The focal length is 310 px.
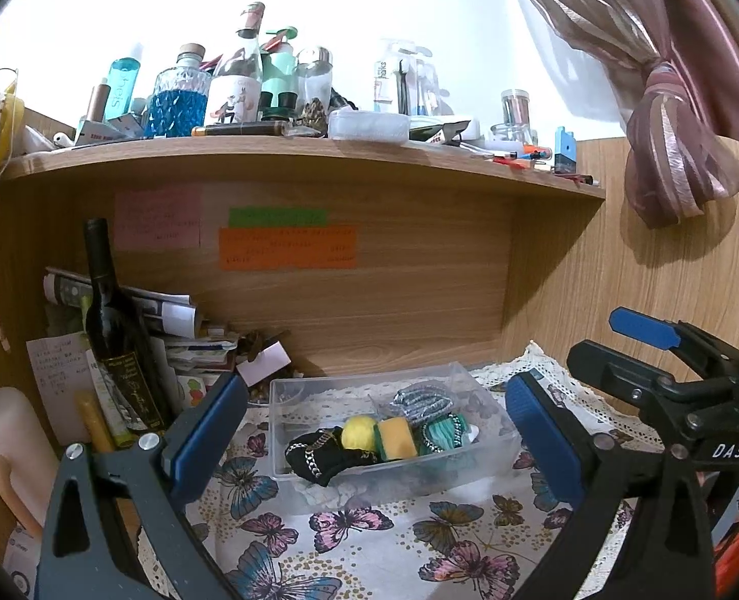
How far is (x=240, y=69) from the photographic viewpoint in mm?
210

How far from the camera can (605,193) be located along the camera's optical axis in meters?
0.348

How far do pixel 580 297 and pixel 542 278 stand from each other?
0.092 metres

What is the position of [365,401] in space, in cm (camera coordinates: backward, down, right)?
(-44.5, 14.9, -0.6)

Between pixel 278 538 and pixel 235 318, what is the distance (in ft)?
1.052

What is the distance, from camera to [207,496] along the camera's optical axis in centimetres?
25.1

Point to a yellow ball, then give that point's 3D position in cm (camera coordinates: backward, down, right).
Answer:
(357, 431), at (-27.9, 12.5, -1.2)

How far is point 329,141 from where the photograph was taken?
0.222 meters

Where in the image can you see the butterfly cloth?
(356,542)

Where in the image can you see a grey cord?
(422, 399)

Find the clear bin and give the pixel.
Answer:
[498, 449]

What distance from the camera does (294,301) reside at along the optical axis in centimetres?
47.1

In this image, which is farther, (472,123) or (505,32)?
(505,32)

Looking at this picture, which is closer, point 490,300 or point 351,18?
point 351,18

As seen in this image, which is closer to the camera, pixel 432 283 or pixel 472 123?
pixel 472 123

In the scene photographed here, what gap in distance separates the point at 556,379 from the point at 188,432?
55.4 centimetres

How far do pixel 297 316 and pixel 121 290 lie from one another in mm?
273

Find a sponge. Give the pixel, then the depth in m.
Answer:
[397,438], 0.258 m

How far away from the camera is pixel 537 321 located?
516mm

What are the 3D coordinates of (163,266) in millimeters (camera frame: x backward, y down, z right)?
(-389, -45, -304)

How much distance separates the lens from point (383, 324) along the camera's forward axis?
532 millimetres

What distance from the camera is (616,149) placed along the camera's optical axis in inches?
12.24

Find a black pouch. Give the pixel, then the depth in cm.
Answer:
(321,455), 22.6 cm
